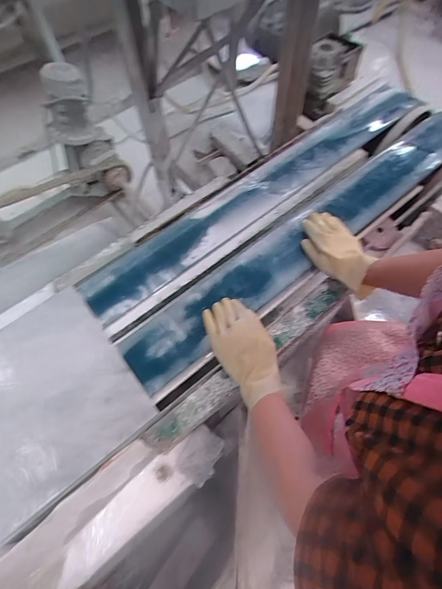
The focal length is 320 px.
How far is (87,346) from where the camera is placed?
55.8 cm

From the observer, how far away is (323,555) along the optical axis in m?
0.21

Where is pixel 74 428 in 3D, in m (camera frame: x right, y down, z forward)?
(-0.230, 0.211, 0.494)

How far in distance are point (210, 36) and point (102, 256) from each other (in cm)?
42.4

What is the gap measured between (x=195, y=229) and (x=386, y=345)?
1.511 ft

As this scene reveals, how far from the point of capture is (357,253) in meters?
0.55

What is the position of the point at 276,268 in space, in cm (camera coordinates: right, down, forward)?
(10.7, -5.1, 61.0)

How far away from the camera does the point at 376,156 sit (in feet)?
2.47

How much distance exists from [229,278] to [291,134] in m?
0.55

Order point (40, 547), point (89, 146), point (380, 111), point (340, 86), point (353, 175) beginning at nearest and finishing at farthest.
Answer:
1. point (40, 547)
2. point (353, 175)
3. point (380, 111)
4. point (340, 86)
5. point (89, 146)

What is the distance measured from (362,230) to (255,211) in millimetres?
227

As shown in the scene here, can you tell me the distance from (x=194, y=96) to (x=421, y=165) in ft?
5.64

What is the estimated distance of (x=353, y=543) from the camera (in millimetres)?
191

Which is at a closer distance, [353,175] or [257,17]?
[353,175]

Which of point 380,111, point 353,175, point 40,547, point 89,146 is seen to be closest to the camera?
point 40,547

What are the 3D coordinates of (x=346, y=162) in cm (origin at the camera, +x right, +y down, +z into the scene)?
(30.0, -31.6, 75.7)

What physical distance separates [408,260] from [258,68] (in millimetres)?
2314

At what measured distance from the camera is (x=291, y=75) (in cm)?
76.6

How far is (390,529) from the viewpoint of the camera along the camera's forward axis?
0.498 ft

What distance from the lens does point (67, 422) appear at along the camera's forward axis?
0.50 metres

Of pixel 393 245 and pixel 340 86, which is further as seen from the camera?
pixel 340 86

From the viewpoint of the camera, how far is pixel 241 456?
51.7 centimetres

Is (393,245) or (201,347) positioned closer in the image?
(201,347)
